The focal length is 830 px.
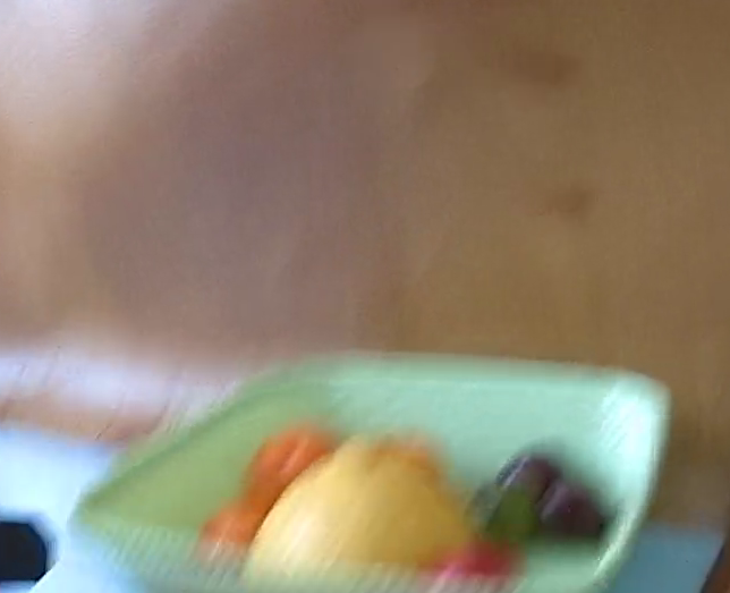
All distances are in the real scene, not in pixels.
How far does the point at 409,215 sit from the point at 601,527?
155 mm

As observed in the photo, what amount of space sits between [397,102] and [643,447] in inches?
6.67

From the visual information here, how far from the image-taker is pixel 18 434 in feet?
1.521

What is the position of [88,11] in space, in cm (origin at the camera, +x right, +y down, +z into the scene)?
(-13.5, -14.7, 39.3)

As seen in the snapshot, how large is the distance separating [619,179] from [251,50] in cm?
16.5

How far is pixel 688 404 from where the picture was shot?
1.069 feet

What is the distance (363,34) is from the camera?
335 millimetres

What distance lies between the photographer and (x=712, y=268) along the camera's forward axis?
0.308 meters

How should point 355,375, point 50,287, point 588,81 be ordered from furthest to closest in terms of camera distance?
point 50,287, point 355,375, point 588,81

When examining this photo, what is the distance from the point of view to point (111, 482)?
0.884ft

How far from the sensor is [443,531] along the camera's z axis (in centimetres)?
22.2

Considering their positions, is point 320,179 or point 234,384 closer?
point 320,179

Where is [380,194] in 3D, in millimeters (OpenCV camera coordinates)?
(7, -44, 366)

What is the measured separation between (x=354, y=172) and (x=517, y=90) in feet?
0.273

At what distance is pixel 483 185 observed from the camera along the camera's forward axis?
0.344 m

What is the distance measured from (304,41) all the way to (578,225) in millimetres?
136

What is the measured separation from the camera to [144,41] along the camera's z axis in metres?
0.383

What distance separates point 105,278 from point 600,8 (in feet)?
0.984

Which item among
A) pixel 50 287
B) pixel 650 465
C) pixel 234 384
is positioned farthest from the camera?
pixel 50 287

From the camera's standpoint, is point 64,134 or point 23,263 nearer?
point 64,134

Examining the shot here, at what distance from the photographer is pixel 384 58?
33.6cm

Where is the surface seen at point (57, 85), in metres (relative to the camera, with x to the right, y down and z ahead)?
(-0.161, -0.117, 0.422)

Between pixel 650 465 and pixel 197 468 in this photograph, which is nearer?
pixel 650 465
